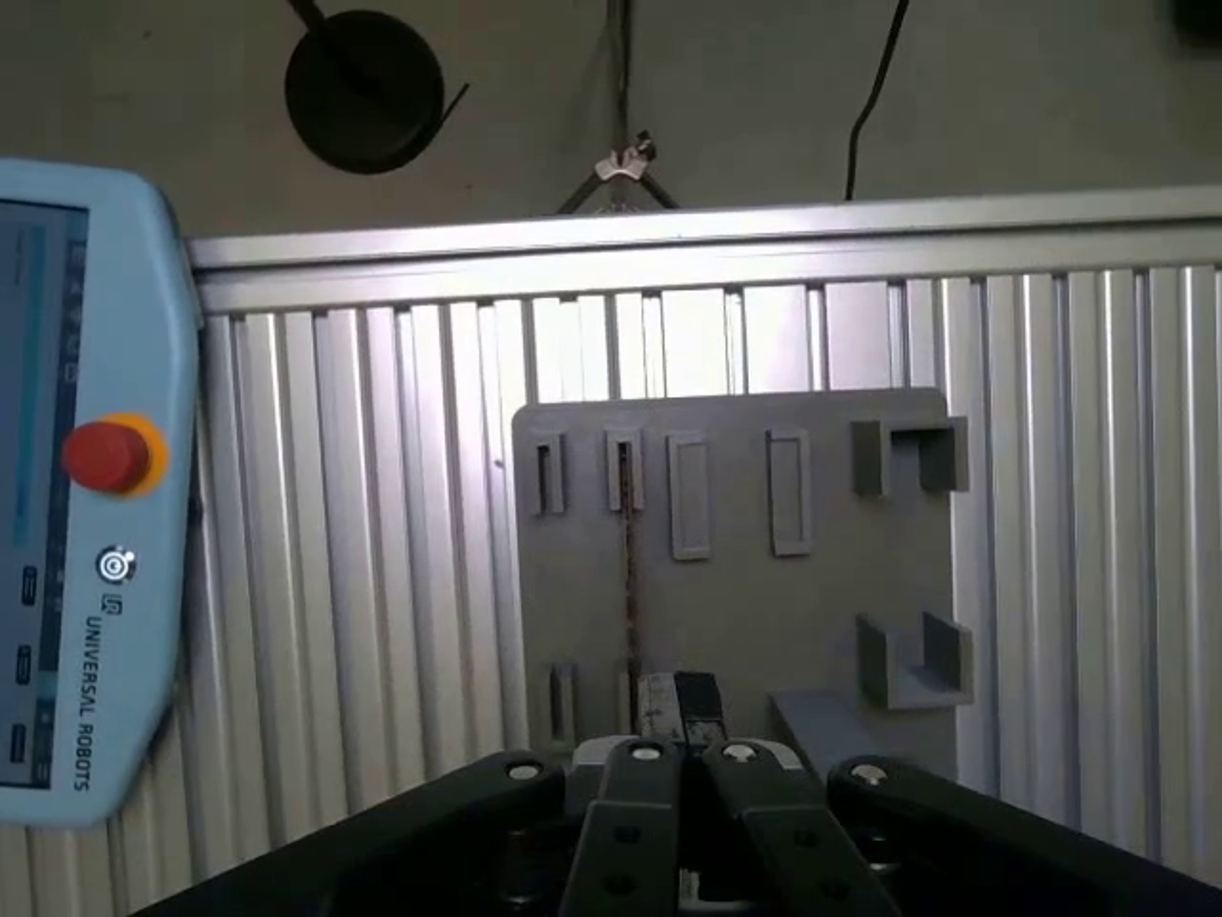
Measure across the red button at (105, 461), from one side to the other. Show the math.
Actual size ~ 2.8 cm
Edges: (105, 423), (105, 491)
Size in pixels = 491 - 423 = 68 px
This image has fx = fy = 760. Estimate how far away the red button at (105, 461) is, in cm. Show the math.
Distance = focal length * actual size / size in pixels = 760 * 2.8 / 68 = 31.3 cm
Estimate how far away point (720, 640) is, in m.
0.360
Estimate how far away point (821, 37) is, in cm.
113.7
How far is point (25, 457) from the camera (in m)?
0.330
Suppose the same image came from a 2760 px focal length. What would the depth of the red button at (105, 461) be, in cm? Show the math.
Distance = focal length * actual size / size in pixels = 2760 * 2.8 / 68 = 113.6 cm
